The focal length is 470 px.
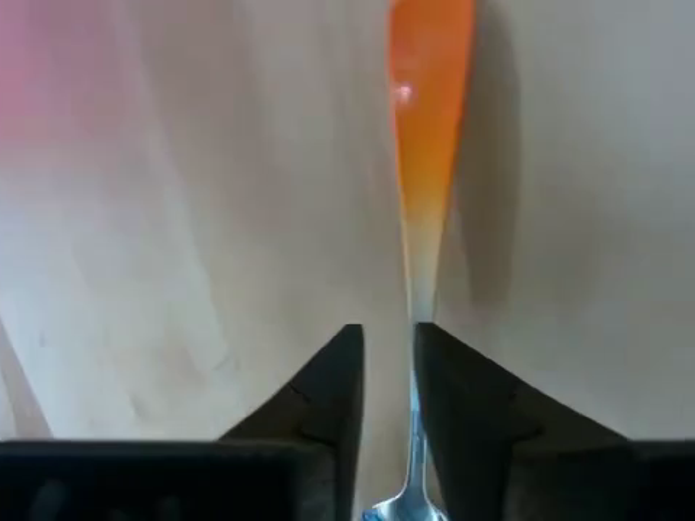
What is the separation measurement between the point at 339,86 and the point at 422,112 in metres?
0.02

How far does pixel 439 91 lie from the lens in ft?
0.29

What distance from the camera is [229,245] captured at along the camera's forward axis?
12.1 cm

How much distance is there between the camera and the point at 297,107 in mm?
104

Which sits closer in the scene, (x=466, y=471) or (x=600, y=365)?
(x=466, y=471)

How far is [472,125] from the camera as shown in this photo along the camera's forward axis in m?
0.09

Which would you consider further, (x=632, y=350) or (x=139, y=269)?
(x=139, y=269)

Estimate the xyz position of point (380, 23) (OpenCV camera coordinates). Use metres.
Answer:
(0.007, -0.047, 0.094)

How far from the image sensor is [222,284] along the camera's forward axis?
12.6 cm

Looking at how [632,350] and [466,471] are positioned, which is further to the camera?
[632,350]

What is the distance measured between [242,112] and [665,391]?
114 mm

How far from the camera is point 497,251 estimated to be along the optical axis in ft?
0.33

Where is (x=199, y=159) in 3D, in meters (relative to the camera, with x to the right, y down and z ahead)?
(-0.036, -0.025, 0.115)

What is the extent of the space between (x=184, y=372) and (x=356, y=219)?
0.243 feet

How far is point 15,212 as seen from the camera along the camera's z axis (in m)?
0.14

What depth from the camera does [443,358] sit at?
0.277 ft

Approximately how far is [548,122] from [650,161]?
21mm

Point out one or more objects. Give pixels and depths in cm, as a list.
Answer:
- orange-handled spoon (432, 100): 8.9 cm
